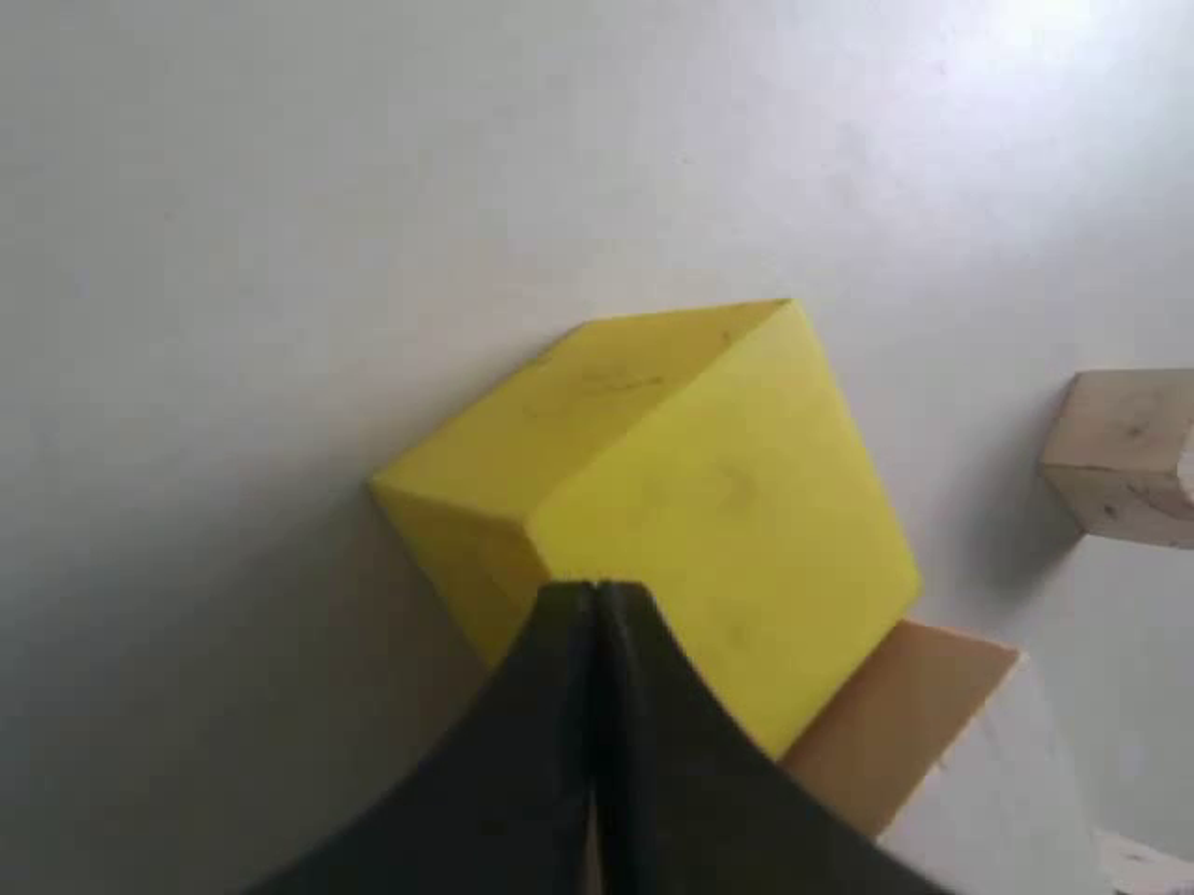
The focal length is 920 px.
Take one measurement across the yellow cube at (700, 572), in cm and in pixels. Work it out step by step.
True span ≈ 8.5 cm
Edges: (551, 348), (803, 727)
Apparent span = √((803 − 551)² + (727 − 348)²) = 455 px
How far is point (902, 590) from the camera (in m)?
0.159
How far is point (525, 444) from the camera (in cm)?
14.5
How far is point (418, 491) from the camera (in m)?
0.150
